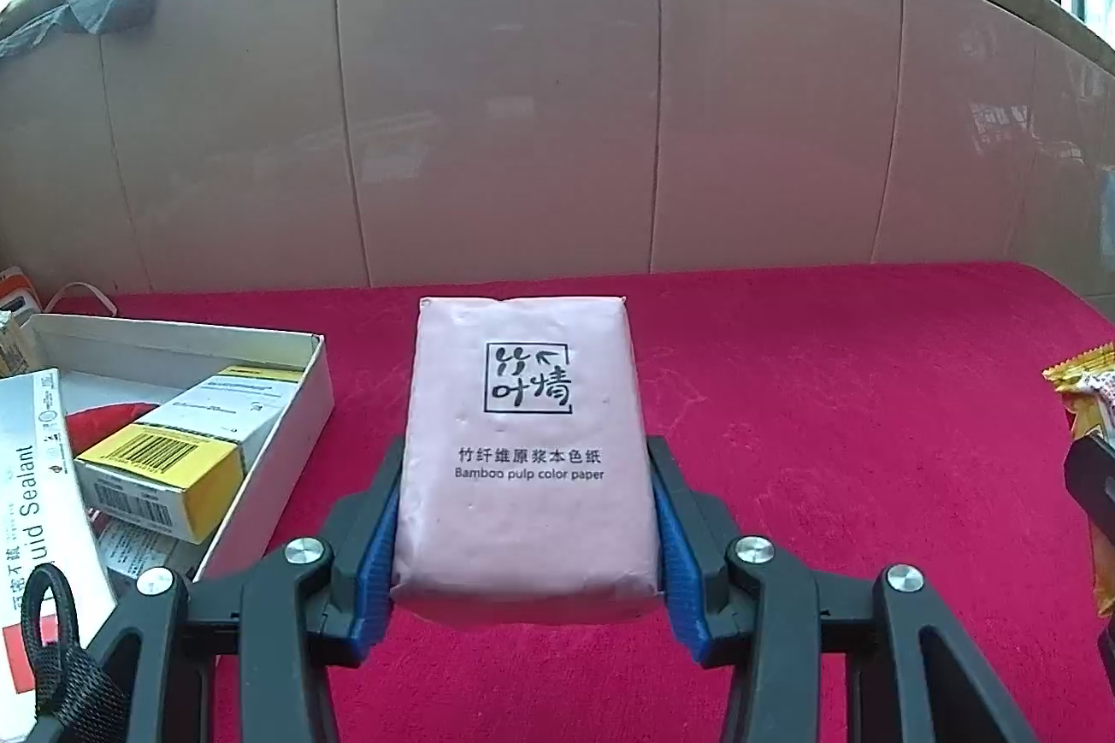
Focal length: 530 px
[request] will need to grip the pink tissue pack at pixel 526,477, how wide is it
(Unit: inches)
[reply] Just about 1.7 inches.
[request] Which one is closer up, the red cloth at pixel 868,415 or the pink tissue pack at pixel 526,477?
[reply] The closer one is the pink tissue pack.
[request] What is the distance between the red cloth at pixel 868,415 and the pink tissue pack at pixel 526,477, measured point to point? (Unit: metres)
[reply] Approximately 0.212 metres.
